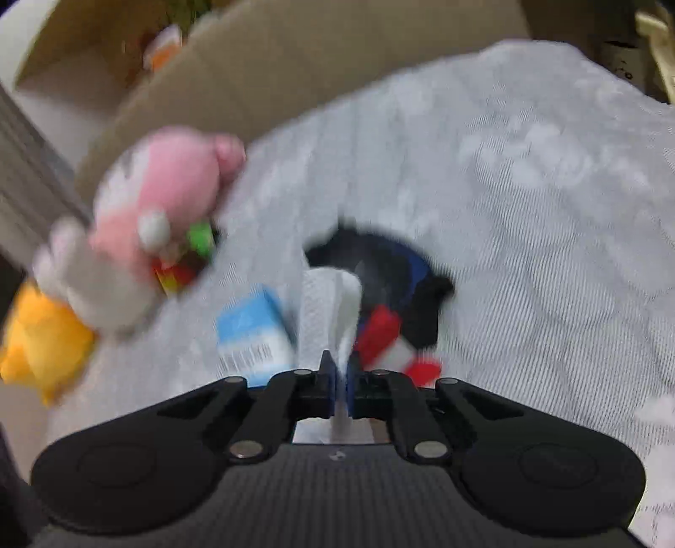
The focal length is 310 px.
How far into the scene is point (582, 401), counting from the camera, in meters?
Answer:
0.134 meters.
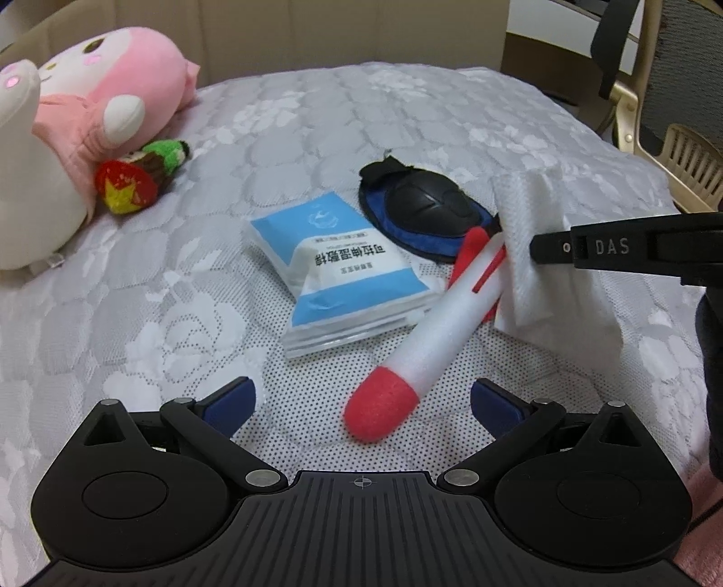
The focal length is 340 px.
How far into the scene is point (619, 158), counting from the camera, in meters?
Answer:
0.400 meters.
